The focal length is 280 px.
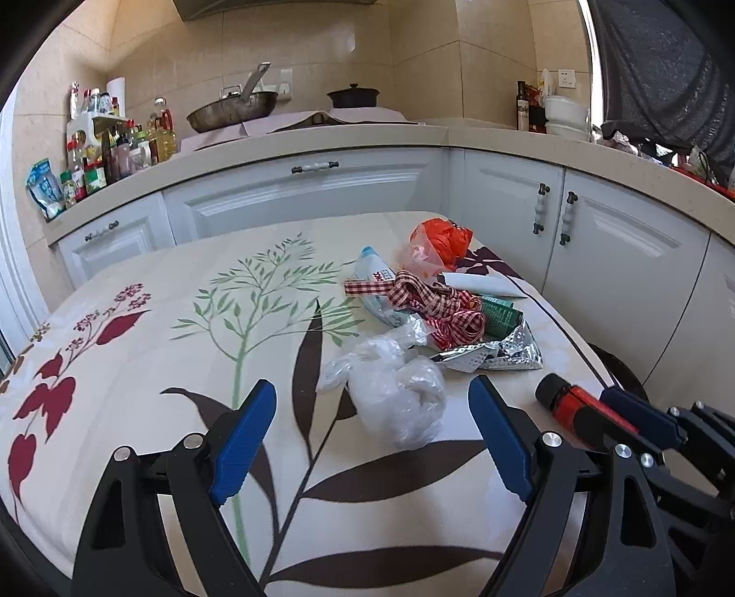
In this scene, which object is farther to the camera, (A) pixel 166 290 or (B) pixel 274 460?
(A) pixel 166 290

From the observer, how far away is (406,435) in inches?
4.61

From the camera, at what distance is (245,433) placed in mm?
83

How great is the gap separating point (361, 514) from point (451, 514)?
40 mm

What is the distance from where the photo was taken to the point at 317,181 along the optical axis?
657 millimetres

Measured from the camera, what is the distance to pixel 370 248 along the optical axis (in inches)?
10.30

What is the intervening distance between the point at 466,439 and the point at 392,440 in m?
0.043

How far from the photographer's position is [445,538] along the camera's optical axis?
0.087 m

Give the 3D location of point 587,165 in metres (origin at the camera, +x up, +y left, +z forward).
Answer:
(0.270, -0.406, 0.360)

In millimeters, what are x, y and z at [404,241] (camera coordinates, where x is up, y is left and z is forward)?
(89, -43, 364)

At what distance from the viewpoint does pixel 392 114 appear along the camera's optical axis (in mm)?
777

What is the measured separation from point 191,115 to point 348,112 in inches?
20.12

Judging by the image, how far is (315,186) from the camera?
2.173ft

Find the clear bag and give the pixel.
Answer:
(395, 391)

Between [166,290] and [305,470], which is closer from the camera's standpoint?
[305,470]

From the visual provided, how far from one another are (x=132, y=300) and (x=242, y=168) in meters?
0.429

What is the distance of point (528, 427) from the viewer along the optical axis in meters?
0.077

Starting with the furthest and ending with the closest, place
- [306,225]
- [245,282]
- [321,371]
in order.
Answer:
1. [306,225]
2. [245,282]
3. [321,371]
